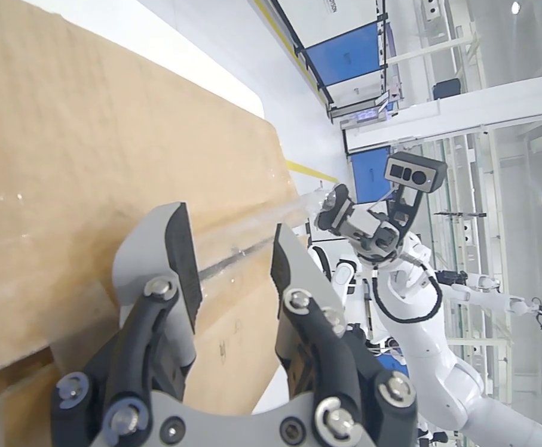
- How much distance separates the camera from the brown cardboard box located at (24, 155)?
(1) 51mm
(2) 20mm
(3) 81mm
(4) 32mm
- (3)
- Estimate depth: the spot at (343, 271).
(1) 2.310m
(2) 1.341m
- (1)
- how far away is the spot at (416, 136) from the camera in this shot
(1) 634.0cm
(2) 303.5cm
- (1)
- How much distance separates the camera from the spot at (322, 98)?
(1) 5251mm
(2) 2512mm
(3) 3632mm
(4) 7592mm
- (1)
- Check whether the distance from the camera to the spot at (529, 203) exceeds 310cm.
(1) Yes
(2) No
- (1)
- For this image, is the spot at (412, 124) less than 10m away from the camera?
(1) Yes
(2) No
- (1)
